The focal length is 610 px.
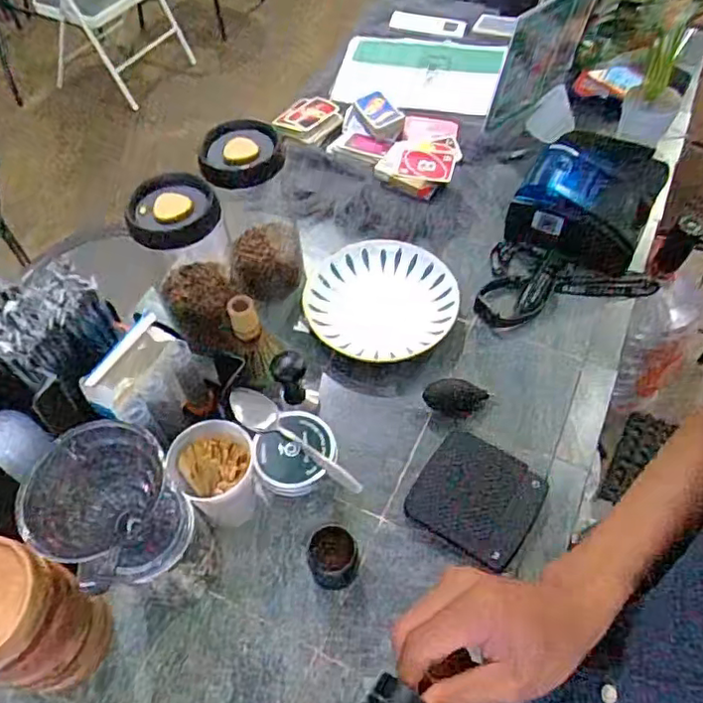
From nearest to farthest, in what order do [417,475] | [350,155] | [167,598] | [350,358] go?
1. [167,598]
2. [417,475]
3. [350,358]
4. [350,155]

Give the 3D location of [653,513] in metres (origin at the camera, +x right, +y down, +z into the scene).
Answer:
(0.231, 0.124, 0.467)

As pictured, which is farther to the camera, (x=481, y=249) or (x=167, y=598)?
(x=481, y=249)

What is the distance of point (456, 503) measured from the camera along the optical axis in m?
0.684

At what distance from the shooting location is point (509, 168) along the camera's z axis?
3.335ft

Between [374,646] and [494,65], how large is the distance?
108.7 cm

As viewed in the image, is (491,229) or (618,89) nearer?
(491,229)

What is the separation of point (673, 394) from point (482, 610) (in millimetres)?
1661

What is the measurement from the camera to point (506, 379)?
768 mm

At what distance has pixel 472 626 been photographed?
375 millimetres

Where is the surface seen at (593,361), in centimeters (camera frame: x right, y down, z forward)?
(31.2, 1.3, 78.7)

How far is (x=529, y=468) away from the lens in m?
0.699

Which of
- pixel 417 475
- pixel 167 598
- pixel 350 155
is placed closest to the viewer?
pixel 167 598

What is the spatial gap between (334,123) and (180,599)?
2.626ft

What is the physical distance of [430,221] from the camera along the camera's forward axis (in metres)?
0.934

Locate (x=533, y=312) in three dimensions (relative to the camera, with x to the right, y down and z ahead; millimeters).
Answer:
(250, -54, 837)

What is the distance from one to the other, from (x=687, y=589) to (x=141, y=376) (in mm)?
539

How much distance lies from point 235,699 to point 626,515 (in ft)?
1.303

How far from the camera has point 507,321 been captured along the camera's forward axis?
829mm

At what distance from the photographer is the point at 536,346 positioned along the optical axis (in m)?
0.802

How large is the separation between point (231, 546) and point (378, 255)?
17.37 inches

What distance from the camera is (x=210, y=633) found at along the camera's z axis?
0.609 m
